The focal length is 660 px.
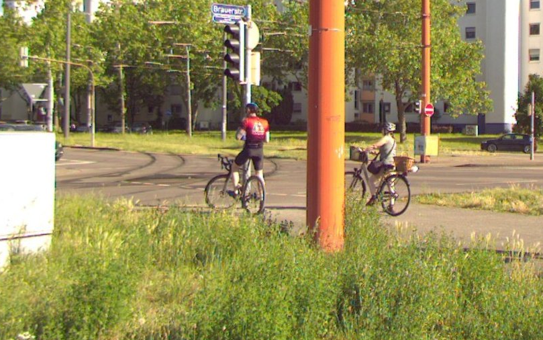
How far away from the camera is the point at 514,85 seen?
69.6m

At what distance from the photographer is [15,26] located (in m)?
47.1

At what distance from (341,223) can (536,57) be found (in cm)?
6813

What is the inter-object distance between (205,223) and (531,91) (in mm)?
55909

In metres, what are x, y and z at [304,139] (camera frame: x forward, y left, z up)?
(7.65, -0.40, 0.34)

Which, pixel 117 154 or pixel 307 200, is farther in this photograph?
pixel 117 154

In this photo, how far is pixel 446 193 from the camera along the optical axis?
45.2 feet

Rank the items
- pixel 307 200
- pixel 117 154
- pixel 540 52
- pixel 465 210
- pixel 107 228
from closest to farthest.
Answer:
pixel 307 200
pixel 107 228
pixel 465 210
pixel 117 154
pixel 540 52

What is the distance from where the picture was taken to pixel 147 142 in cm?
4458

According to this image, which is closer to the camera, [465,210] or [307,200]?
[307,200]

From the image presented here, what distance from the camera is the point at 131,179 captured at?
67.2 feet

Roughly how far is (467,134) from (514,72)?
44.4 feet

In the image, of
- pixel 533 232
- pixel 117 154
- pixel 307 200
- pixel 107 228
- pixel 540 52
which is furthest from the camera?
pixel 540 52

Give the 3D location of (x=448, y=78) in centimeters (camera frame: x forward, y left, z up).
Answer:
(5189, -1440, 712)

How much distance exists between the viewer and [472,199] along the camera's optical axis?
42.1ft

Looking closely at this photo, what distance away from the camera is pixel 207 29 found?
61524 millimetres

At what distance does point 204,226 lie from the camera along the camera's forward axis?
315 inches

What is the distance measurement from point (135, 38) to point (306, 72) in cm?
5529

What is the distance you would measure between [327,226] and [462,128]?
6072cm

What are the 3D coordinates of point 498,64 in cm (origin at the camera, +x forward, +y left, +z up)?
(6731, -2414, 1065)

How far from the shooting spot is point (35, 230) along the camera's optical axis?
25.6 feet

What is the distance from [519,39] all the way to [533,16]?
2.88 meters

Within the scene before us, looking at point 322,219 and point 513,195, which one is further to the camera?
point 513,195
